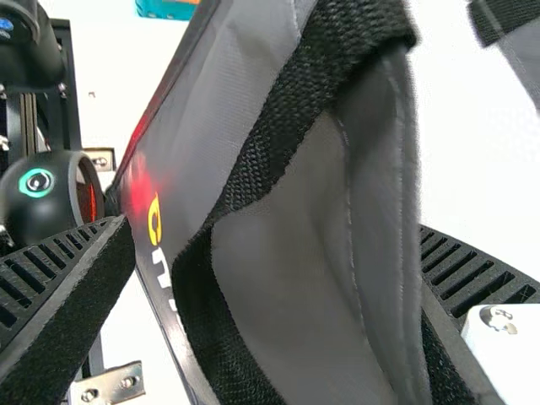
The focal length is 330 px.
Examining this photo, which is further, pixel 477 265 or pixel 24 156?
pixel 24 156

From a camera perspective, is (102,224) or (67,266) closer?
(67,266)

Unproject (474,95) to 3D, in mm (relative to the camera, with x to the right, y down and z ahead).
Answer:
(336, -175, 540)

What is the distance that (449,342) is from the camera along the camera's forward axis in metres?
0.063

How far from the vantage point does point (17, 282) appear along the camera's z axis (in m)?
0.075

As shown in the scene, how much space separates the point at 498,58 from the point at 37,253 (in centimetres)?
62.4

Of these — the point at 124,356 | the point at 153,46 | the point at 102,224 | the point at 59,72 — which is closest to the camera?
the point at 102,224

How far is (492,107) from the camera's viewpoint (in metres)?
0.518

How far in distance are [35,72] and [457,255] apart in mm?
519

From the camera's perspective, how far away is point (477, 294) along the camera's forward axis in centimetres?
7.3

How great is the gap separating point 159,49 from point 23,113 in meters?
0.218

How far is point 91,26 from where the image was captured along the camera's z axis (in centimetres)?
50.0

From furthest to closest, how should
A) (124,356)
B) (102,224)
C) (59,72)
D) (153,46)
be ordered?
1. (153,46)
2. (59,72)
3. (124,356)
4. (102,224)

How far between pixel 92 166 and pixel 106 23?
302mm

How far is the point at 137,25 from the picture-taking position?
0.529 metres

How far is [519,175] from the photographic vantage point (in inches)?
19.65

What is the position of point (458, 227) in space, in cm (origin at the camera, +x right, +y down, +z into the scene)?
(34.6, 4.7, 60.5)

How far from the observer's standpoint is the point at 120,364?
1.237 ft

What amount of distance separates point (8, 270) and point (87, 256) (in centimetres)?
1.7

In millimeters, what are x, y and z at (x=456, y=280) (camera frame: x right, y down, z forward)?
(44, 19, 77)

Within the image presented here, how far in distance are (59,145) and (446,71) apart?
0.627 m

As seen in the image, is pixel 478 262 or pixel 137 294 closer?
pixel 478 262

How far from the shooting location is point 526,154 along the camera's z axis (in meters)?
0.485
